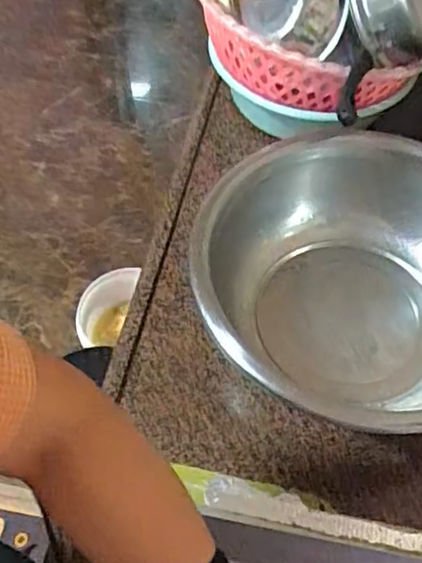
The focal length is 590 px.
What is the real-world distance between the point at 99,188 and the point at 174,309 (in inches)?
49.07

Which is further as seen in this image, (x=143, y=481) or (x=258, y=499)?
(x=258, y=499)

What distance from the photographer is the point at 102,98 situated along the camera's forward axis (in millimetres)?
2141

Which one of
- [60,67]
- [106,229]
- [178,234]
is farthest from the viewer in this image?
[60,67]

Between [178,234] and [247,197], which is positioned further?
[178,234]

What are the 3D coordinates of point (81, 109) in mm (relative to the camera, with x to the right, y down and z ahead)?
(-441, -580, 2123)

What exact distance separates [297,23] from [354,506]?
22.41 inches

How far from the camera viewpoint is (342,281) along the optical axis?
773 millimetres

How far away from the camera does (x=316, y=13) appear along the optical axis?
2.464 ft

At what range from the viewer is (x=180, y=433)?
654 millimetres

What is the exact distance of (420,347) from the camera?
71.8 centimetres

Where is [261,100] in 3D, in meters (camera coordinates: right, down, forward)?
(0.070, -0.245, 0.838)

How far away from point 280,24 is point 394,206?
258 mm

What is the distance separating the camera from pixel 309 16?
29.47 inches

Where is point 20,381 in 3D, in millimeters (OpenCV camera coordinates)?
(-107, 57, 334)

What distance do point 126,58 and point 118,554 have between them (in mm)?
2233

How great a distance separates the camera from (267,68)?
2.535 feet

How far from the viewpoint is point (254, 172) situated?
0.729 m

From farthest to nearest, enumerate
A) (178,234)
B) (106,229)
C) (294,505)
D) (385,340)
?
(106,229)
(178,234)
(385,340)
(294,505)

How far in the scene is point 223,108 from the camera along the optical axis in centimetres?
94.3

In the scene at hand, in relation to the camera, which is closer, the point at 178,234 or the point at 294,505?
the point at 294,505

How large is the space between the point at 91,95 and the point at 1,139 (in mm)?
341

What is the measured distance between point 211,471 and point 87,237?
1.278m
